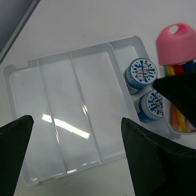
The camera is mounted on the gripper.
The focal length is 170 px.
left or right from the fingertips to the cylinder at [176, 46]: right
the cylinder at [176, 46] forward separation from the fingertips along the tool axis: 7.8 cm
